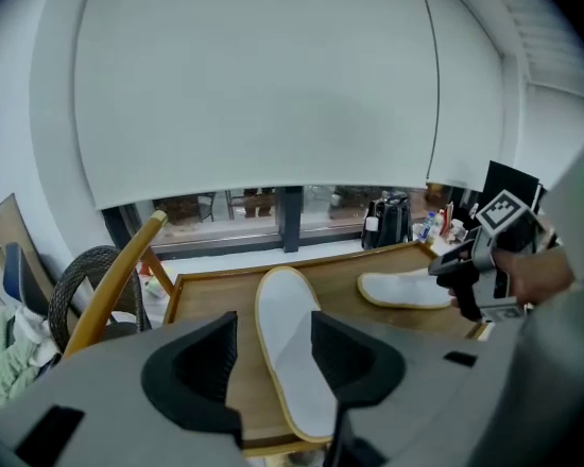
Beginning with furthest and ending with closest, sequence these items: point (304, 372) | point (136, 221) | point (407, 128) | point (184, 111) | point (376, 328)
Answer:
1. point (136, 221)
2. point (407, 128)
3. point (184, 111)
4. point (304, 372)
5. point (376, 328)

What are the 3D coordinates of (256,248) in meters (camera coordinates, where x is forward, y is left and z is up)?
(0.859, 0.194, -0.085)

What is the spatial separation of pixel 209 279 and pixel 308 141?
1.879 feet

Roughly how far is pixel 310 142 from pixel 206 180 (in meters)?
0.421

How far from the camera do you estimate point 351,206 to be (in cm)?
116.2

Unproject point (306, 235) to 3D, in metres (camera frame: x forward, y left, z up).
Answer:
(0.942, -0.084, -0.009)

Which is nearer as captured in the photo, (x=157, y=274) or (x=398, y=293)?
(x=157, y=274)

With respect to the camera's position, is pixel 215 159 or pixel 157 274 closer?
pixel 157 274

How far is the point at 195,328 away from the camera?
0.193 feet

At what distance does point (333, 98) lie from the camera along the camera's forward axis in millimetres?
507

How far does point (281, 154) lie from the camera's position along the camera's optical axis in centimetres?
56.5

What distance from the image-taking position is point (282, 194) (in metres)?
0.715

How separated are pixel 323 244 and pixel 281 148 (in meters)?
0.590

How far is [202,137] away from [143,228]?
0.418 m

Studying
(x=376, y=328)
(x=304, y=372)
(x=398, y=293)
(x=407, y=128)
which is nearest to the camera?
(x=376, y=328)

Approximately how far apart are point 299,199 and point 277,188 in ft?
0.445

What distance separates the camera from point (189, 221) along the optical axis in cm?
92.4

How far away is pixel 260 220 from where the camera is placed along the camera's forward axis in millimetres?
986

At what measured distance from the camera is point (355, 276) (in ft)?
1.122

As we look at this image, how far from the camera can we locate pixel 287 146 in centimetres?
55.7

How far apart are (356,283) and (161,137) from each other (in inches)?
29.28

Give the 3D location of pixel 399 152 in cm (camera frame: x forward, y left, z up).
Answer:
(69.3, -54.9, 40.6)

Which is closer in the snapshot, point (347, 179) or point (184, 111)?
point (184, 111)
